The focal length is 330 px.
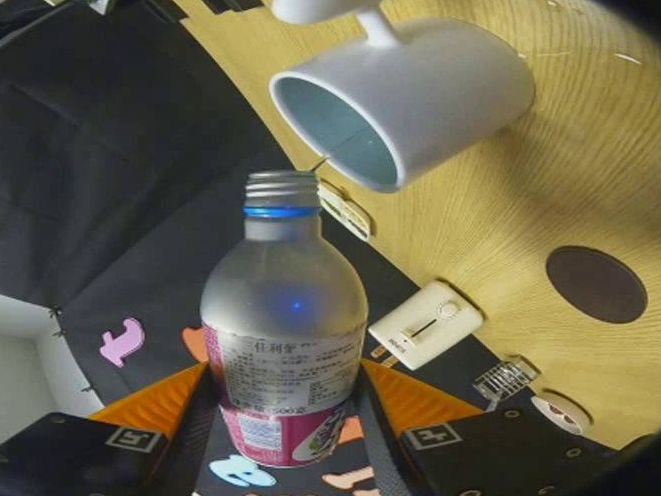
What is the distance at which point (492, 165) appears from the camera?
198 mm

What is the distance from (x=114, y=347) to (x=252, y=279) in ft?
4.129

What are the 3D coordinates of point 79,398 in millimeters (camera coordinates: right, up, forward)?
(-1396, -1018, 1276)

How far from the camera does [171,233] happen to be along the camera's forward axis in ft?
3.389

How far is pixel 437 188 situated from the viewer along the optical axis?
0.292m

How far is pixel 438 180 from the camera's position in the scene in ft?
0.910

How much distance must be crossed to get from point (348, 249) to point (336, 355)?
0.831m

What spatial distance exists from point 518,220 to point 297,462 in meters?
0.229

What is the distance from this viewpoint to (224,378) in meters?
0.107

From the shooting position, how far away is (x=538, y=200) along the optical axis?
18.3cm

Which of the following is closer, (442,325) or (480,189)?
(480,189)

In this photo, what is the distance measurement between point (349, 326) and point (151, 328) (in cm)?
111.0

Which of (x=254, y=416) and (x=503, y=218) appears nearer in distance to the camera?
(x=254, y=416)

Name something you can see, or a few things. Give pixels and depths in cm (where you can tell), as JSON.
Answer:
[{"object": "bottle", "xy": [284, 319], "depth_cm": 9.7}, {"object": "white cup", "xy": [401, 99], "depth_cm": 9.0}, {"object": "cream-coloured switch box", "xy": [424, 325], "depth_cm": 51.3}, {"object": "light wooden tabletop", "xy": [626, 170]}]

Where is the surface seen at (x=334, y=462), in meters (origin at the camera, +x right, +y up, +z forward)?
(0.046, -0.723, 0.773)

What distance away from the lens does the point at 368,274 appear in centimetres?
90.2

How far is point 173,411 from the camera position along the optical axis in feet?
0.287

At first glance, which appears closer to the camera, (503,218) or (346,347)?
(346,347)
